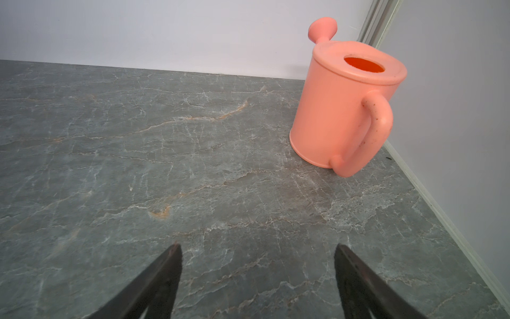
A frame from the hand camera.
the pink watering can located at (345, 110) vert. offset from the gripper axis, wrist cam:
Up: 43 mm.
lateral move to align with the pink watering can located at (345, 110):
Right: 92 mm.
forward reach from the fingertips to the pink watering can located at (345, 110):
126 mm.
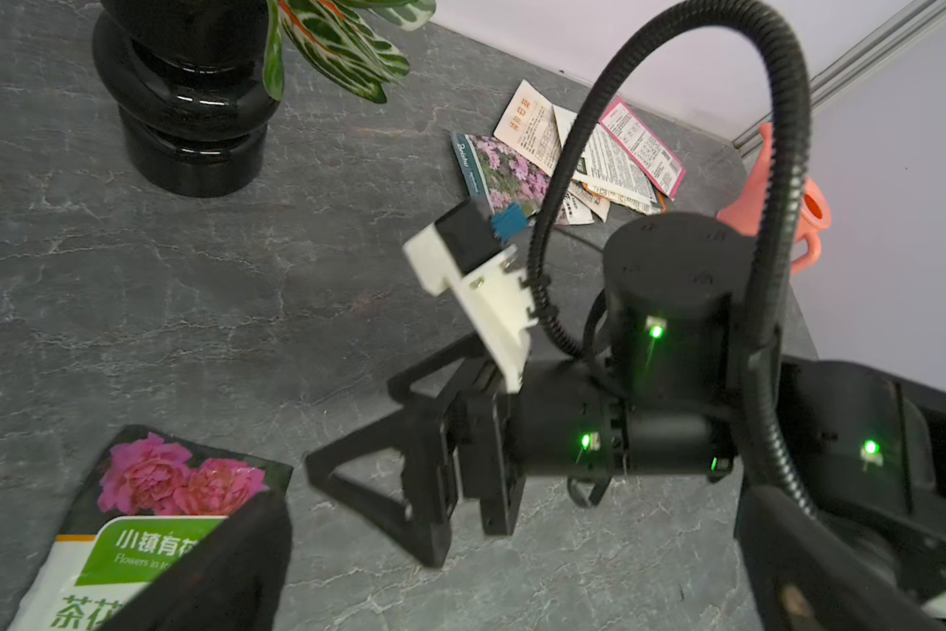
the green packet located at (124, 535) vert. offset from the gripper axis, wrist cam:
Down: 158 mm.
lateral move to align with the green packet located at (124, 535):
Left: 211 mm.
forward reach from the fingertips to the green packet located at (124, 535):
102 mm.
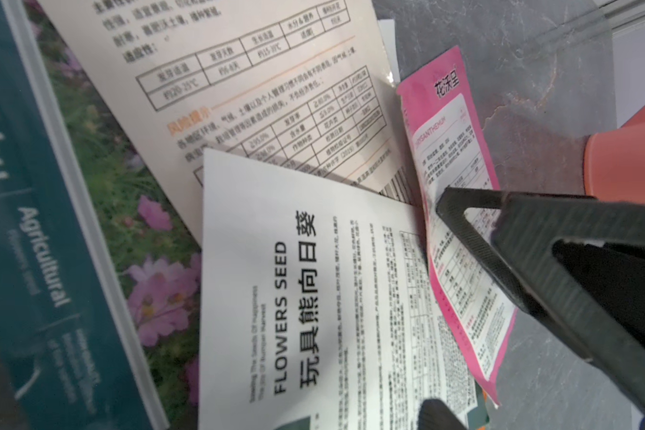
the teal packet located at (10, 227) vert. offset from the gripper axis, wrist cam:
Up: 56 mm.
lateral move to align with the cream packet located at (244, 59):
Left: 22 mm.
forward reach from the fingertips to the cream packet located at (244, 59):
60 mm.
